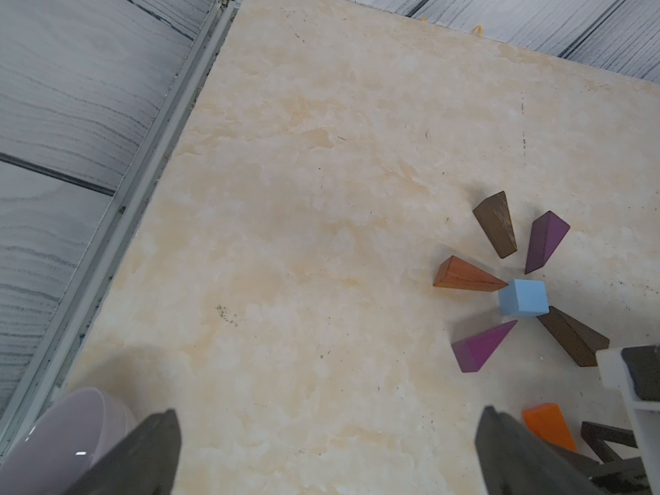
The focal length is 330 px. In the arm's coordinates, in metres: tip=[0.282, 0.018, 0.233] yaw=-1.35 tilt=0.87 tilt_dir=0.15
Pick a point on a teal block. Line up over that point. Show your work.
Teal block: pixel (522, 295)
Going straight down, the gripper lands at: (297, 396)
Offset right in the picture ≈ 0.212 m
Offset up in the picture ≈ 0.083 m
Picture right, in the arm's axes = (cos(yaw), sin(yaw)) = (cos(-1.35), sin(-1.35)) = (0.219, -0.976)
Picture up, in the arm's axes = (-sin(yaw), cos(yaw)) = (0.976, 0.219)
Move = offset right × picture right + offset up × picture up = 0.212 × (0.219, -0.976) + 0.083 × (0.976, 0.219) = (0.127, -0.189) m
Goal = tip + move = (0.282, 0.018) + (0.127, -0.189) = (0.409, -0.171) m
Length of the move = √(0.127² + (-0.189)²) = 0.228 m
Lined up before the move (within 0.02 m)? 0.228 ≥ 0.02, so no
